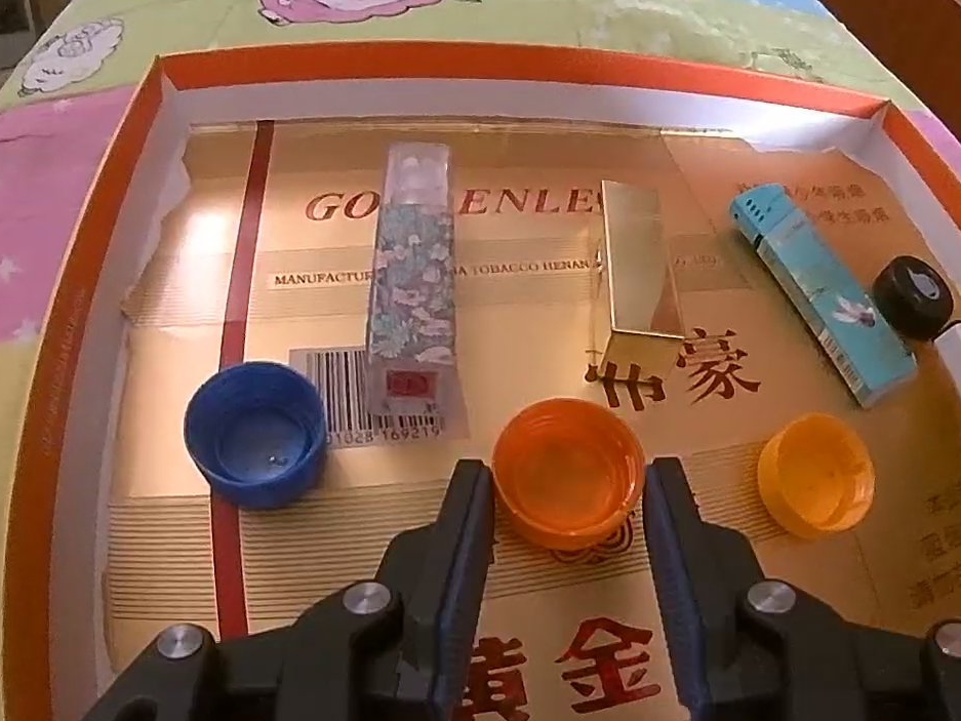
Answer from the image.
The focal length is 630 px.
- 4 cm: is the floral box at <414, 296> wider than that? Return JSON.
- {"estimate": false}
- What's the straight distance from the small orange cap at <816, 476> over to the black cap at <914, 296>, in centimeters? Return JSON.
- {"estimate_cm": 8.4}
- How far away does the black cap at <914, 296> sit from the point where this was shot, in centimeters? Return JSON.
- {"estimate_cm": 19.0}
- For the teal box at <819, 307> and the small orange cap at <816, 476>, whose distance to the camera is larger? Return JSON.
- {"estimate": "teal box"}
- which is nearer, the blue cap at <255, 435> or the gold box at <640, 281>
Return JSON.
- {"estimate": "blue cap"}
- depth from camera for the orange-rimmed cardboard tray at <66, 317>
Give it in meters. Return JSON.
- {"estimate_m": 0.106}
